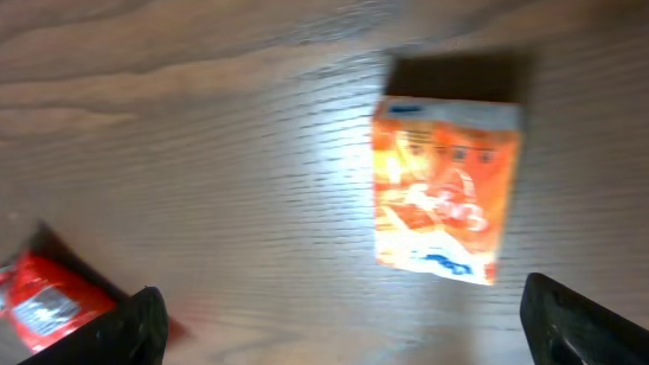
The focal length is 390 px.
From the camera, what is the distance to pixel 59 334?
29.0cm

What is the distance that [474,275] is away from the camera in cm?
15.7

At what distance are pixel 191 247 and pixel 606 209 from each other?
223 millimetres

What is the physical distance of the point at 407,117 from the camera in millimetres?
134

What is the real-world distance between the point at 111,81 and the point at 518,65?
17.7 cm

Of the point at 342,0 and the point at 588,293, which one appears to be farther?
the point at 588,293

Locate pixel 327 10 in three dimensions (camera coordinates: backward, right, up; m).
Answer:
(-0.139, 0.001, 0.063)

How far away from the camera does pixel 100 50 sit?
0.174 m

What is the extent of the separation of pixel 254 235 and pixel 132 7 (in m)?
0.128

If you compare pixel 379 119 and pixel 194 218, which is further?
pixel 194 218

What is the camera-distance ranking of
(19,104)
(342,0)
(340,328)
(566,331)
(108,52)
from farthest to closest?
(340,328), (19,104), (108,52), (342,0), (566,331)

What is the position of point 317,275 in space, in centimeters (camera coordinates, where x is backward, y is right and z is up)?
(-23.0, -0.4, -5.5)

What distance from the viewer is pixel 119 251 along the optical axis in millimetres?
272

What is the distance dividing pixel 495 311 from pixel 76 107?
0.811ft

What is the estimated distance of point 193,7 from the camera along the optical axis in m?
0.151

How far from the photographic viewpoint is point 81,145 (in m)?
0.215

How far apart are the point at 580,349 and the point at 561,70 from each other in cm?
9.5

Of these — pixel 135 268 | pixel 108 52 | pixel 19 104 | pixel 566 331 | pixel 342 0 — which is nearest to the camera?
pixel 566 331

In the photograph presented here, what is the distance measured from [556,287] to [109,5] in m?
0.187

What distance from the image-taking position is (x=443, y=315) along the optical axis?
222 millimetres

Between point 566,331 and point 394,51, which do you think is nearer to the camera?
point 566,331

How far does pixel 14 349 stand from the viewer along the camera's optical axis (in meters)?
0.465

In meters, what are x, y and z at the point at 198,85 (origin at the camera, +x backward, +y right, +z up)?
(-0.172, -0.056, 0.043)
